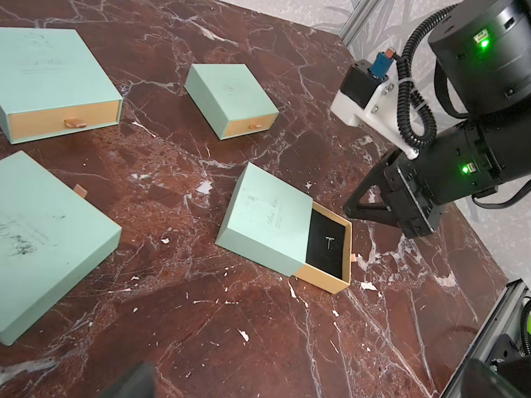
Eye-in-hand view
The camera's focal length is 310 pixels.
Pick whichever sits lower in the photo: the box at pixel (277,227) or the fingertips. the fingertips
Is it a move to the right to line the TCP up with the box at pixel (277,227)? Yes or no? no
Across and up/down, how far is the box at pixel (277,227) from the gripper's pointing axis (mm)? left 32 mm and down 86 mm
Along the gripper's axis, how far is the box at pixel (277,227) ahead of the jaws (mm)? 226 mm
